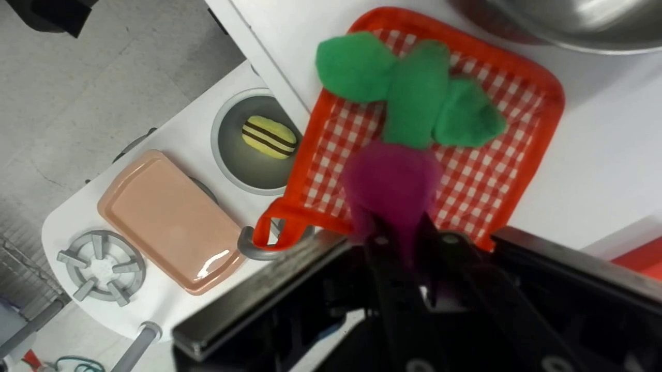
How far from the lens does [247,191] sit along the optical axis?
0.589 m

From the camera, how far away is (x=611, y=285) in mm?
102

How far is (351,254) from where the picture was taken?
123 mm

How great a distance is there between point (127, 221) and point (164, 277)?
118 mm

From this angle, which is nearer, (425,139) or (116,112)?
(425,139)

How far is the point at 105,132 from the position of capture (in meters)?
1.031

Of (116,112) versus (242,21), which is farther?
(116,112)

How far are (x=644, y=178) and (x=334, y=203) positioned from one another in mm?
147

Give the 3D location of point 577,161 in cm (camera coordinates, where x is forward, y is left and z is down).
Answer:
(18.0, -11.7, -1.1)

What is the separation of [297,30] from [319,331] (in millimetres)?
127

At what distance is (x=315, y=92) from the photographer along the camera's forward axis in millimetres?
178

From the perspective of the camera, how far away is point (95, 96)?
1006mm

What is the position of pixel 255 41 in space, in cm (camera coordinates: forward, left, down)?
(17.0, 3.4, -6.5)

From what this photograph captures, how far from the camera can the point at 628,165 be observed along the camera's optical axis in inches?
7.01

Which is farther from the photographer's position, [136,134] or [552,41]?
[136,134]

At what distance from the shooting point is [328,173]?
0.172 m

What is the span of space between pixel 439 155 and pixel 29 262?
1.302 metres

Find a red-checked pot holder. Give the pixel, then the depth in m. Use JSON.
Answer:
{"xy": [481, 176], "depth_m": 0.179}
